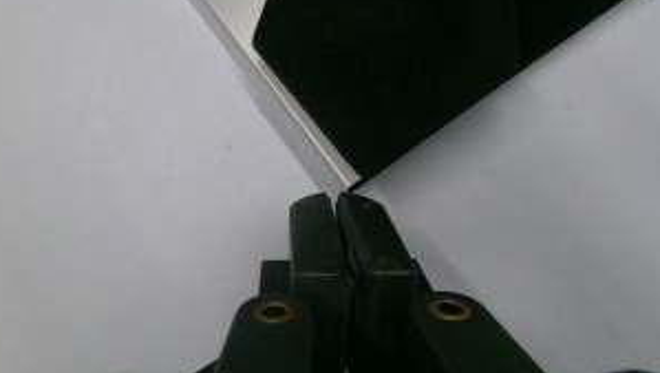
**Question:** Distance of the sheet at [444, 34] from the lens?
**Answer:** ~0.134 meters

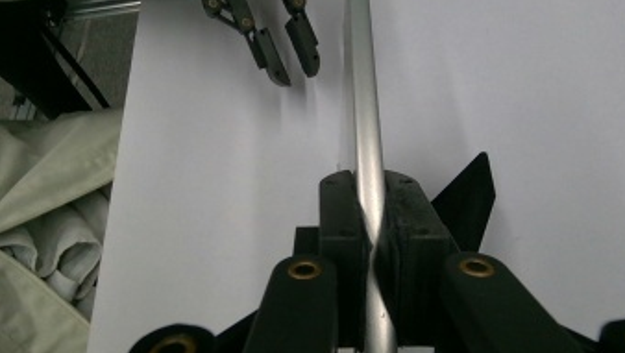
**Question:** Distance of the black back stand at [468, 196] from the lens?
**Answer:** ~0.247 meters

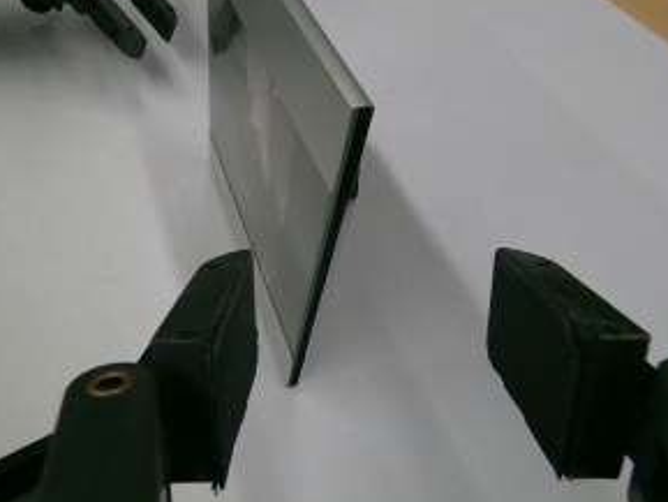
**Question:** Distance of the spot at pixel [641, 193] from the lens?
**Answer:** ~0.298 meters

